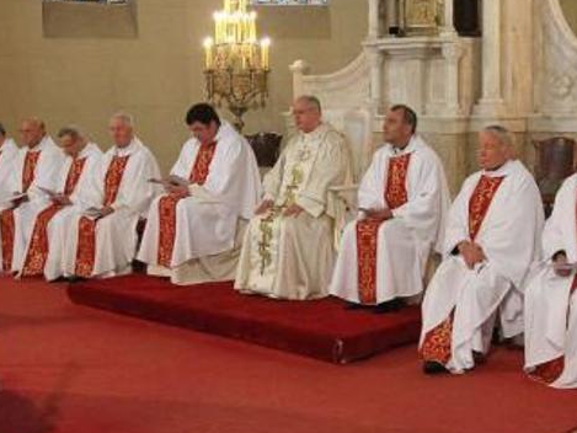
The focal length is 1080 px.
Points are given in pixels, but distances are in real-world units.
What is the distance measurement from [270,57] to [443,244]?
744cm

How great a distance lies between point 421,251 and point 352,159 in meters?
1.54

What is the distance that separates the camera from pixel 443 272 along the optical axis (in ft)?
22.4

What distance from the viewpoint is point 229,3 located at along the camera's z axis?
1151cm

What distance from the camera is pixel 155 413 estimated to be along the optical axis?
581 cm

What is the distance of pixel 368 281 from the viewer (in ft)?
24.8

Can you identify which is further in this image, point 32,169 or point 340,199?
point 32,169

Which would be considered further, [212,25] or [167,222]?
[212,25]

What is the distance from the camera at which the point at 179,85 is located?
46.8 feet

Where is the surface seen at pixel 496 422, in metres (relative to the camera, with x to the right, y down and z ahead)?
(1.07, 1.06, 5.50)

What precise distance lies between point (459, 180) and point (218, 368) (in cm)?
426

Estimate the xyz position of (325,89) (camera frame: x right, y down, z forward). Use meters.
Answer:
(0.41, -1.40, 11.87)

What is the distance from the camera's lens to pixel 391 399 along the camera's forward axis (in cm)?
596

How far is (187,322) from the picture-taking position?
7907 millimetres

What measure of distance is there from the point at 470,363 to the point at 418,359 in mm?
425

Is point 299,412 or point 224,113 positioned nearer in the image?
point 299,412

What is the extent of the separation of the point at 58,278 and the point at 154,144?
434 cm

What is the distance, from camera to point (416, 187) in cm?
776

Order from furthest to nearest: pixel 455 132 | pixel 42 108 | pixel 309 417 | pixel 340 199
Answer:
pixel 42 108 → pixel 455 132 → pixel 340 199 → pixel 309 417

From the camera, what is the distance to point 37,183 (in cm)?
1079

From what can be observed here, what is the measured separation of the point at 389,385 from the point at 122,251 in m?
4.29

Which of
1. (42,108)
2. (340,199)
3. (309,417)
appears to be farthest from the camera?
(42,108)

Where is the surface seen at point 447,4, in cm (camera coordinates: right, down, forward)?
(150, -200, 1011)
